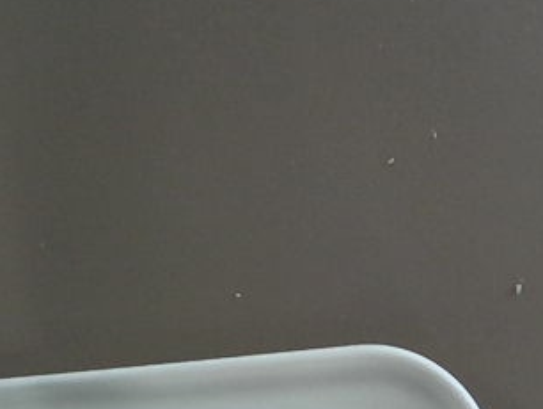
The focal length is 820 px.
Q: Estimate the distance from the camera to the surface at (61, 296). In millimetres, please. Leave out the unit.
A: 268
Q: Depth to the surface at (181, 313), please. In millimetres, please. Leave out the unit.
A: 258
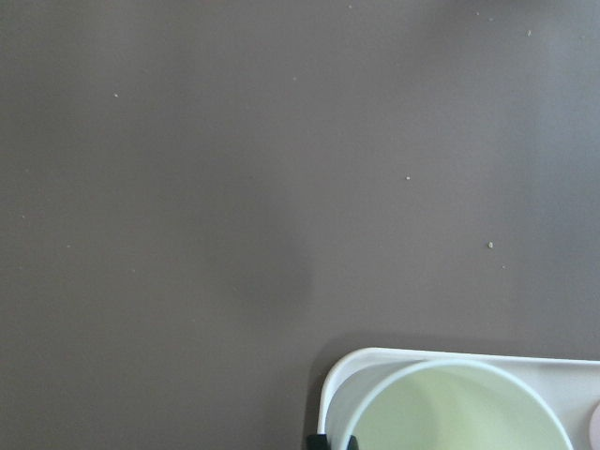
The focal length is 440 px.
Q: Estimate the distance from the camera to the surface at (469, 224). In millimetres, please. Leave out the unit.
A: 318
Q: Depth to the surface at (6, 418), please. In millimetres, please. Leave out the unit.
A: 257
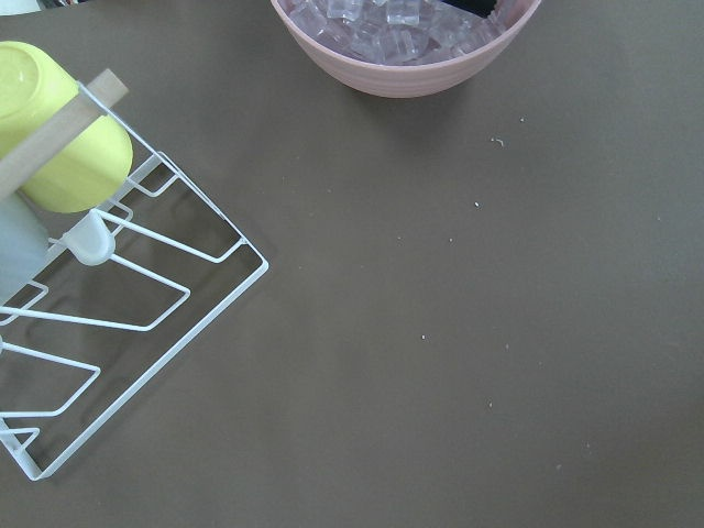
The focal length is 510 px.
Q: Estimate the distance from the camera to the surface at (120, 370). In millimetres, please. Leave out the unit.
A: 385
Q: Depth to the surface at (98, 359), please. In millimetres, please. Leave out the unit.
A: 388
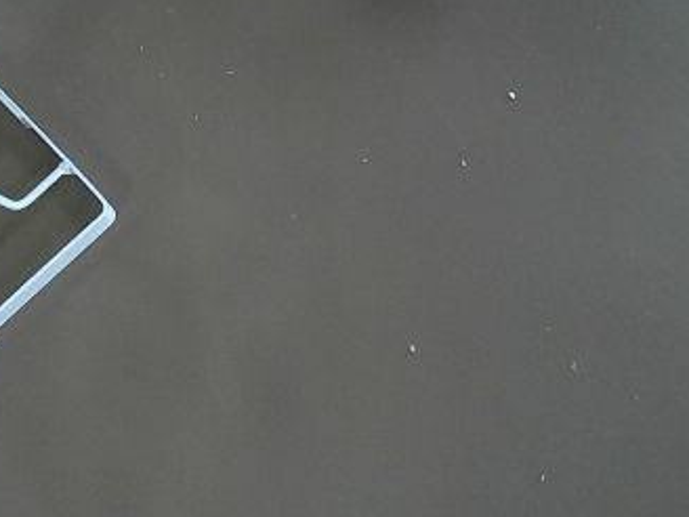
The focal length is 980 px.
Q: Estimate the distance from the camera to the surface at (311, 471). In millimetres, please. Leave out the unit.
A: 371
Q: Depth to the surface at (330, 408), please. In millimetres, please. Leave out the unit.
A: 375
